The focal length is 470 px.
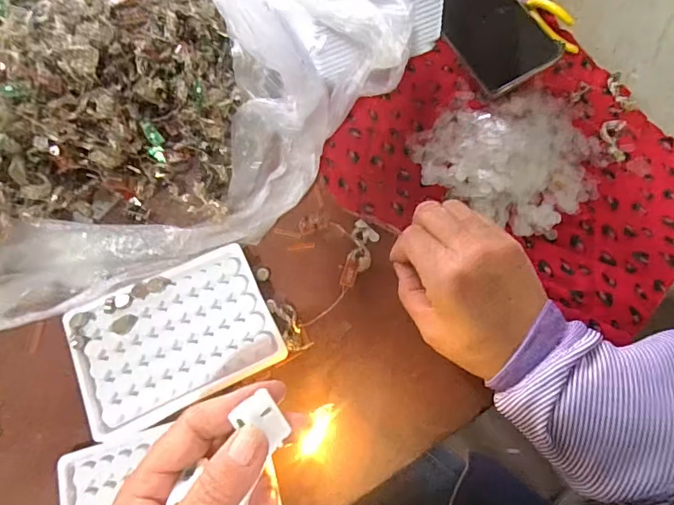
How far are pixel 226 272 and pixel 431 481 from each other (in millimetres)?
311

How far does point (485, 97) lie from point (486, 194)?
106 mm

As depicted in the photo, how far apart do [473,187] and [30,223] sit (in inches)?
13.11

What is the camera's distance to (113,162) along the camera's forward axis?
1.182 ft

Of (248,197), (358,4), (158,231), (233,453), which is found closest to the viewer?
(233,453)

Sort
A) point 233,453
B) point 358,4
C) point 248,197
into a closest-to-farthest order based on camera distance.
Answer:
point 233,453 < point 358,4 < point 248,197

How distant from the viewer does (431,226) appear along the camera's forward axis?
315 mm

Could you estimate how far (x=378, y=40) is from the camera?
12.03 inches

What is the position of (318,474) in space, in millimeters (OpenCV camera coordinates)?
(-12, 146, 310)

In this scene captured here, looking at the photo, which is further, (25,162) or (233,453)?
(25,162)

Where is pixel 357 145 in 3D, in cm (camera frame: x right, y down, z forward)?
(1.8, -9.2, 40.2)

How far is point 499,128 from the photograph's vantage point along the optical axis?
405mm

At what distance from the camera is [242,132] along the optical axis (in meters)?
0.391

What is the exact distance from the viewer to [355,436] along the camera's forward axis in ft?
1.051

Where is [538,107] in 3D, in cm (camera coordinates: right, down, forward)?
(18.3, -13.2, 41.7)

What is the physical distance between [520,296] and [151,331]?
0.248 metres

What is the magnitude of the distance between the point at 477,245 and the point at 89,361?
0.270 meters

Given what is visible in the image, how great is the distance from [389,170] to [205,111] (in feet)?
0.522

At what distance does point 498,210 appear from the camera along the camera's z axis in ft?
1.235

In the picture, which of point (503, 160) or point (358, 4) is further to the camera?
point (503, 160)

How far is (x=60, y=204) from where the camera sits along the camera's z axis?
0.349 metres

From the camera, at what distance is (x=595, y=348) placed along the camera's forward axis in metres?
0.275
